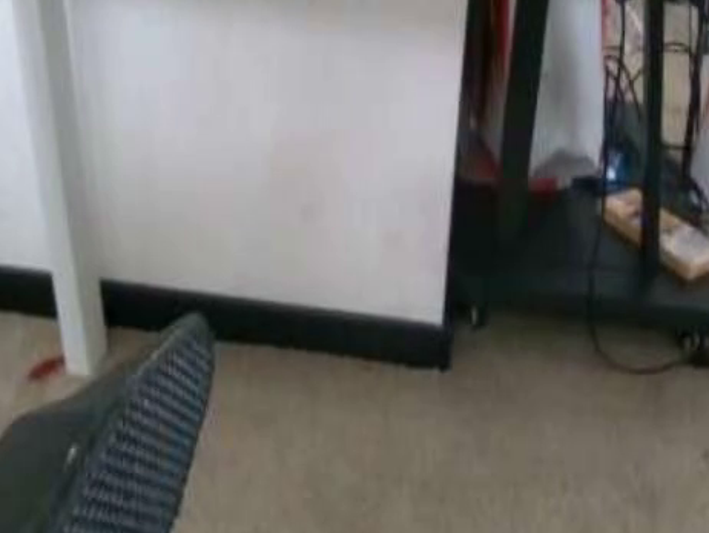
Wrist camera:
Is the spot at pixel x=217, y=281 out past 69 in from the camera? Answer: no
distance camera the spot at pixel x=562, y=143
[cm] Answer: Approximately 106.4 cm.
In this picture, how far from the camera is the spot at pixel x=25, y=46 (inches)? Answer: I'd estimate 30.8 in.
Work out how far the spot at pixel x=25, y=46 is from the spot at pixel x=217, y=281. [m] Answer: Somewhere around 0.302 m.
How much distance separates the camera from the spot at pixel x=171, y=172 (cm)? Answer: 92.4 cm, roughly.
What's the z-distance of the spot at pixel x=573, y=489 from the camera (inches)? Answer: It's about 32.3 in away.
